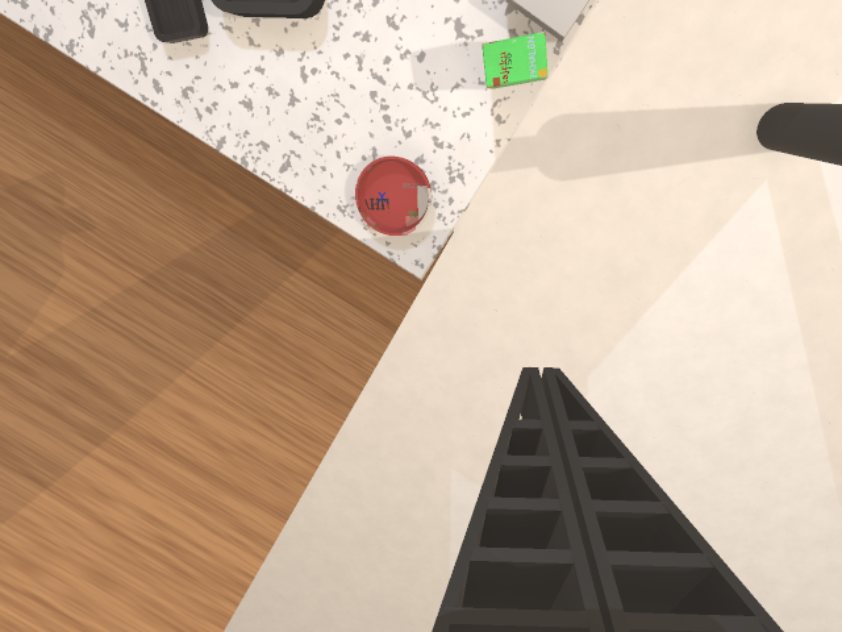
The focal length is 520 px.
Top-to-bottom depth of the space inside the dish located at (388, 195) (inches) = 0.5
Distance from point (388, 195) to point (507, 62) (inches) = 6.6
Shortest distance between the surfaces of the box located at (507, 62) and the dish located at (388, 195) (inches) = 3.5
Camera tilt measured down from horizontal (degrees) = 64
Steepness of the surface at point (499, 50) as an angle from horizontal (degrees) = 0
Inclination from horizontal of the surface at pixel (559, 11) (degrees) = 0
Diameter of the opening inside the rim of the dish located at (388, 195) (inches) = 2.7
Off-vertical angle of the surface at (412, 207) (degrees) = 90
